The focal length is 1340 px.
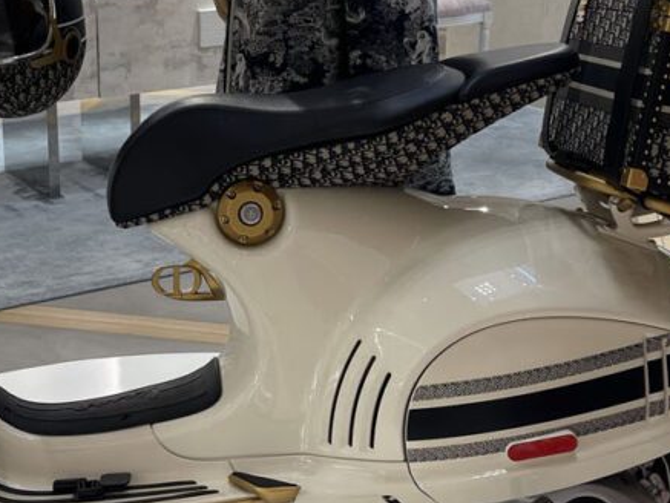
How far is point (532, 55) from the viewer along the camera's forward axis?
1658mm

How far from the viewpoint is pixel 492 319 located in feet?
5.22

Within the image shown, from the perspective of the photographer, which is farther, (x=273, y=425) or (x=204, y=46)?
(x=204, y=46)

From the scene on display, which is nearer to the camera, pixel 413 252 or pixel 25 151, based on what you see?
pixel 413 252

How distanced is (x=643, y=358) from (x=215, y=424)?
527 millimetres

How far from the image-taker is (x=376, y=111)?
1.60 meters

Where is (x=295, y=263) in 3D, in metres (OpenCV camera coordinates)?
(-0.05, 0.01, 1.63)

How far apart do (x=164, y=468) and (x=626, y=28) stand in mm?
787

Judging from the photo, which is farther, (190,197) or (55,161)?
(55,161)

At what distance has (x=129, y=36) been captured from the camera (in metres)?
4.07

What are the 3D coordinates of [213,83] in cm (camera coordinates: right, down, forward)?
(-40, -56, 438)

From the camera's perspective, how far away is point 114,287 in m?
3.47

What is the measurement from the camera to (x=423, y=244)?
165cm

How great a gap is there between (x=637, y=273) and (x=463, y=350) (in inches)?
9.7

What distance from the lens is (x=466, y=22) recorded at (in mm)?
4995

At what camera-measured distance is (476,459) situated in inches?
64.0

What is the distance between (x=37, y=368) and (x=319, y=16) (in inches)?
29.7

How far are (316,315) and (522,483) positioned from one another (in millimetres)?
319

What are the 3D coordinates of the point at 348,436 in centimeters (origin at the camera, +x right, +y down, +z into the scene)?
(2, 22, 163)

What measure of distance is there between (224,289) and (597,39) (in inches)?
22.1

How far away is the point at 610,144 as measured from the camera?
1650mm
